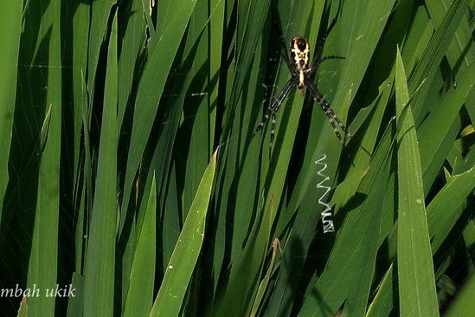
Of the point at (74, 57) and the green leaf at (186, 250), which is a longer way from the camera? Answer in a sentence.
Between the point at (74, 57) and the green leaf at (186, 250), the more distant from the lens is the point at (74, 57).

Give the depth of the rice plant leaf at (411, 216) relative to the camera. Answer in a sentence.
In this image, the depth of the rice plant leaf at (411, 216) is roughly 28.6 cm.

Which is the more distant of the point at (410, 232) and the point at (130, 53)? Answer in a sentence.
Of the two, the point at (410, 232) and the point at (130, 53), the farther is the point at (130, 53).

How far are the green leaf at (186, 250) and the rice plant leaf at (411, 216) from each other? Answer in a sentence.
Between the green leaf at (186, 250) and the rice plant leaf at (411, 216), the distance is 6.6 cm.

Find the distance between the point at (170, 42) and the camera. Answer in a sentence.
The point at (170, 42) is at a depth of 31.1 cm.

